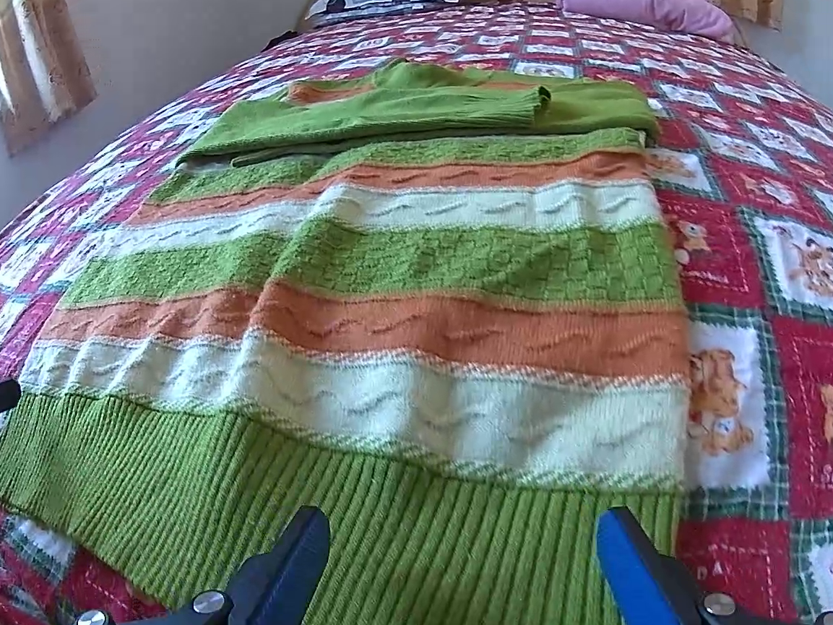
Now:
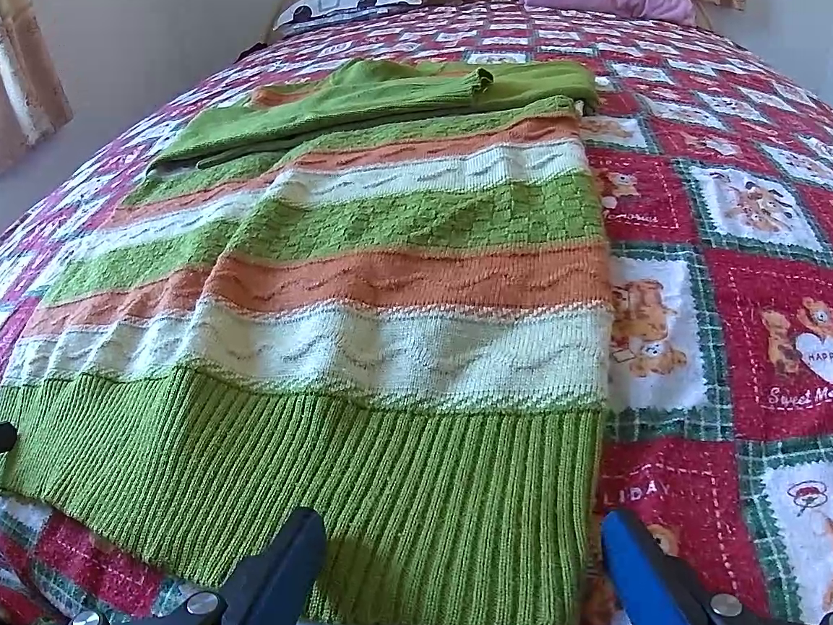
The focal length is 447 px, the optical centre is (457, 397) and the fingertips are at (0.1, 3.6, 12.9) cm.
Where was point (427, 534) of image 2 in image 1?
[512, 618]
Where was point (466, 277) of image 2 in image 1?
[545, 335]
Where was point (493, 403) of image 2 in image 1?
[575, 480]
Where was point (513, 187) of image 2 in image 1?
[589, 234]
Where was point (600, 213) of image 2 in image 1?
[676, 272]
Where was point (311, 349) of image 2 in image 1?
[381, 405]
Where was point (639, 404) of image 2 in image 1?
[708, 484]
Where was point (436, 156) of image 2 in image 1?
[501, 185]
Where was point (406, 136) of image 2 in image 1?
[466, 157]
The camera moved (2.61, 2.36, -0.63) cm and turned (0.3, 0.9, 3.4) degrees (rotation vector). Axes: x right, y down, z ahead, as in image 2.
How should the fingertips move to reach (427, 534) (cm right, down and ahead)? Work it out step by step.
Same point in image 1: (512, 618)
Lens distortion: too large to triangulate
Depth by eye ≈ 11.9 cm
Right of the camera ≈ -0.8 cm
Down from the camera ≈ 3.8 cm
Offset = (right, down, depth) - fingertips = (-0.8, 3.8, 11.9) - (0.1, 3.6, 12.9) = (-0.9, 0.2, -1.0) cm
Between the fingers? yes
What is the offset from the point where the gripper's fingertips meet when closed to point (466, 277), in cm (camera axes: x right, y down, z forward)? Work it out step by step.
Same point in image 1: (545, 335)
Lens distortion: small
Without the rotation = (545, 335) rotated by (-0.3, -0.9, -3.4) degrees = (534, 333)
Parallax in x = 534 - 466 = 68 px
Pixels from centre = 534 - 457 = 77 px
Depth = (focal length · move right - pixels from centre · move ahead) / parallax = (447 · 2.61 - 77 · (-0.63)) / 68 = (1166.67 - (-48.51)) / 68 = 1215.18 / 68 = 17.9 cm
Right of the camera = (x - centre x) · depth / focal length = (466 - 457) · 17.9 / 447 = 0.4 cm
Down from the camera = (y - centre y) · depth / focal length = (277 - 397) · 17.9 / 447 = -4.8 cm
Offset = (right, down, depth) - fingertips = (0.4, -4.8, 17.9) - (0.1, 3.6, 12.9) = (0.3, -8.4, 5.0) cm
Between the fingers? no
